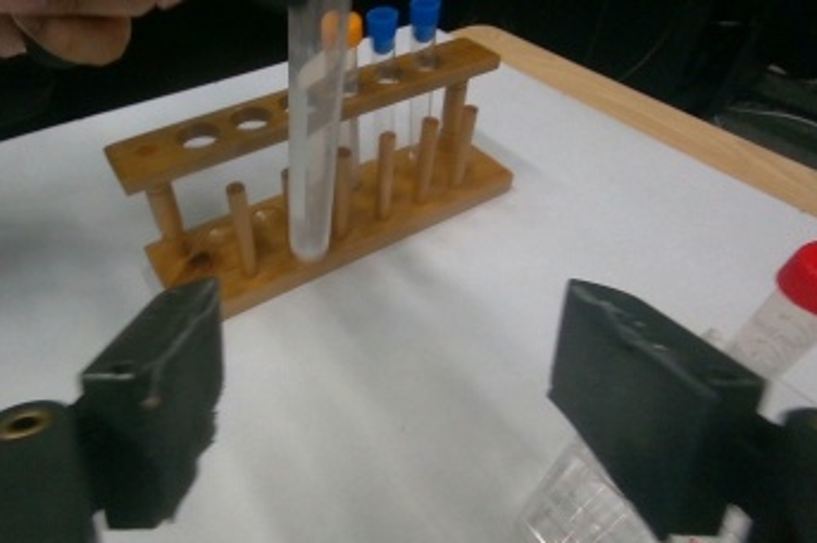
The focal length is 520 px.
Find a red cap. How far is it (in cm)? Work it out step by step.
Location: (811, 279)
Opposite edges: (809, 244), (809, 310)
Size in pixels = 310 - 244 = 66 px
Real size ~ 1.9 cm
Depth = focal length * real size / size in pixels = 520 * 1.9 / 66 = 15.0 cm
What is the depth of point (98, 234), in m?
0.343
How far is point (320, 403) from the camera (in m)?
0.254
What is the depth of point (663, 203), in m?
0.354
